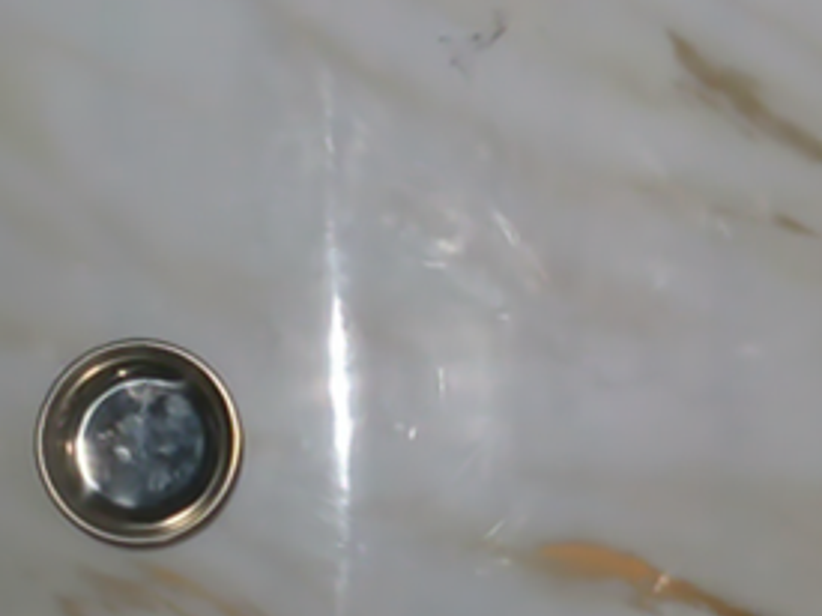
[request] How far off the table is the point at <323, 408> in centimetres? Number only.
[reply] 0.0
